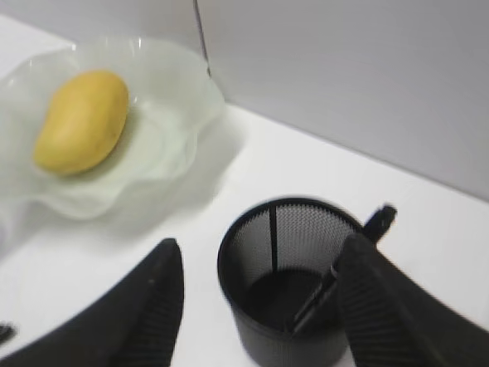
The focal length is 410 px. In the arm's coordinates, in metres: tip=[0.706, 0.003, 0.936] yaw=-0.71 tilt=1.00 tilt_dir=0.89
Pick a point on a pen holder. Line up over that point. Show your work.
Pen holder: at (278, 249)
Spot straight below the gripper: (272, 339)
Gap right in the picture ~ 0.006 m
Gap up in the picture ~ 0.067 m
Picture right, in the arm's axes = (cos(yaw), sin(yaw)) = (cos(-0.71), sin(-0.71)) = (0.758, -0.652)
Picture up, in the arm's axes = (-sin(yaw), cos(yaw)) = (0.652, 0.758)
Move = gap right * picture right + gap up * picture up = 0.006 * (0.758, -0.652) + 0.067 * (0.652, 0.758) = (0.048, 0.047) m
New position = tip + move = (0.706, 0.003) + (0.048, 0.047) = (0.754, 0.050) m
Distance to move = sqrt(0.048**2 + 0.047**2) = 0.067 m
Lined up before the move (within 0.02 m)? 0.067 >= 0.02, so no
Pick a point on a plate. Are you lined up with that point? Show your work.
Plate: at (176, 99)
Spot straight below the gripper: (272, 339)
Gap right in the picture ~ -0.085 m
Gap up in the picture ~ 0.234 m
Picture right, in the arm's axes = (cos(yaw), sin(yaw)) = (cos(-0.71), sin(-0.71)) = (0.758, -0.652)
Picture up, in the arm's axes = (-sin(yaw), cos(yaw)) = (0.652, 0.758)
Move = gap right * picture right + gap up * picture up = -0.085 * (0.758, -0.652) + 0.234 * (0.652, 0.758) = (0.088, 0.233) m
New position = tip + move = (0.706, 0.003) + (0.088, 0.233) = (0.794, 0.236) m
Distance to move = sqrt(0.088**2 + 0.233**2) = 0.249 m
Lined up (within 0.02 m)? 0.249 >= 0.02, so no
